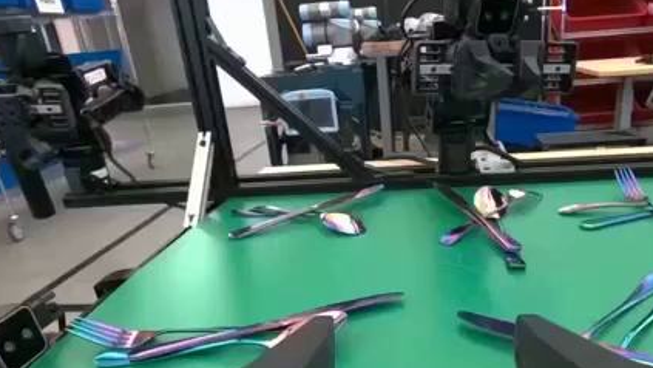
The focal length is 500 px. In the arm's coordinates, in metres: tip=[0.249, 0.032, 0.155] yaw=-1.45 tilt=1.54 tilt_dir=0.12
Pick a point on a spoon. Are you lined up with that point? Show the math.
Spoon: at (652, 282)
Going straight down, the gripper lands: below the image
Gap right in the image ≈ 0.217 m
Gap up in the image ≈ 0.301 m
Image right, in the arm's axes = (cos(yaw), sin(yaw)) = (cos(-1.45), sin(-1.45)) = (0.121, -0.993)
Image up, in the arm's axes = (-sin(yaw), cos(yaw)) = (0.993, 0.121)
Move = gap right × image right + gap up × image up = 0.217 × (0.121, -0.993) + 0.301 × (0.993, 0.121) = (0.325, -0.179) m
Goal = tip + move = (0.249, 0.032) + (0.325, -0.179) = (0.574, -0.147) m
Length of the move = √(0.325² + (-0.179)²) = 0.371 m
Lined up (within 0.02 m)? 0.371 ≥ 0.02, so no
